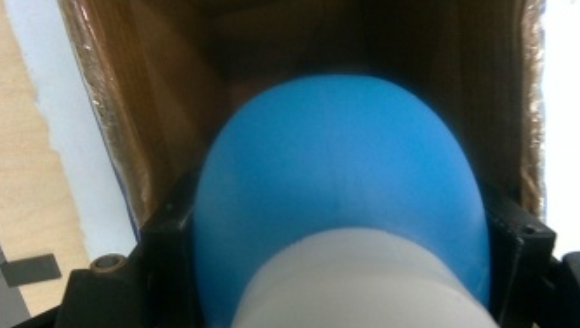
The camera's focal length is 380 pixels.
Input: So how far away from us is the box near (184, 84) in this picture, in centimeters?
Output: Somewhere near 14.0 cm.
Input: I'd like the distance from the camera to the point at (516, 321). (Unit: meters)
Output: Around 0.075 m.
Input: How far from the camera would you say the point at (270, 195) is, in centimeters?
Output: Roughly 7.1 cm from the viewpoint.
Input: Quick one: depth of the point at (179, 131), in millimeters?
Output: Roughly 115 mm from the viewpoint.
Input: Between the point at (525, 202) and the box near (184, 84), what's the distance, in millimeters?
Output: Somewhere around 114 mm.
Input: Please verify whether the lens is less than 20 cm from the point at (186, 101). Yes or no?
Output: Yes
